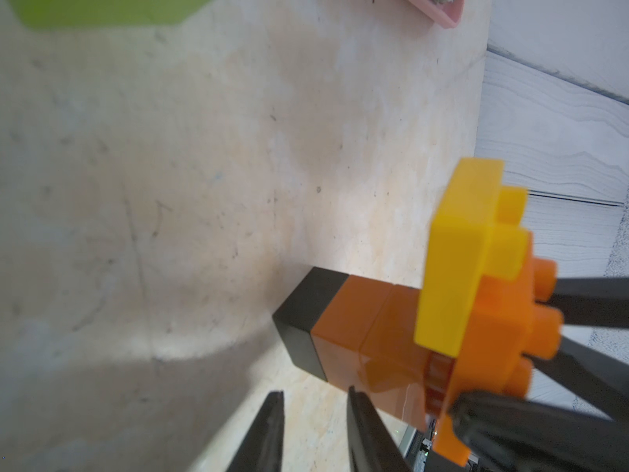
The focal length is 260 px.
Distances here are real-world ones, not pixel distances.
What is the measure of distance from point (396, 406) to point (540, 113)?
0.55 metres

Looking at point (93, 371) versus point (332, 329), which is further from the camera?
point (332, 329)

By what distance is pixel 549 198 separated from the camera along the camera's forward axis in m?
0.46

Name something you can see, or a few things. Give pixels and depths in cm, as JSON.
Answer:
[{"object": "black brick", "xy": [307, 315], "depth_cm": 9.6}]

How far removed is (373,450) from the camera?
63 millimetres

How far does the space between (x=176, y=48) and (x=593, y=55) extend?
23.15 inches

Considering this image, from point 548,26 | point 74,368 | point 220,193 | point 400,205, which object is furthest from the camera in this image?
point 548,26

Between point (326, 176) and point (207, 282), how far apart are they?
0.220ft

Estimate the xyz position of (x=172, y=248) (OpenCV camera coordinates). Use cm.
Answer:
(-3.6, 0.3, 6.6)

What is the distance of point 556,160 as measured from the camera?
0.44 meters

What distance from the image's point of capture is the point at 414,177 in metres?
0.22

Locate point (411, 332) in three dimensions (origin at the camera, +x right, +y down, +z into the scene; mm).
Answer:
(30, 28, 81)

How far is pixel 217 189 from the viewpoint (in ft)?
0.24

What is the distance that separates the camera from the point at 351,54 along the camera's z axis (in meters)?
0.12

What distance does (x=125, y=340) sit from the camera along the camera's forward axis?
0.06 metres

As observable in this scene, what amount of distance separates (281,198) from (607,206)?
22.55 inches

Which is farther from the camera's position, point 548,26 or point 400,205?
point 548,26

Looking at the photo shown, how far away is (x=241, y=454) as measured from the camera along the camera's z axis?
0.200ft
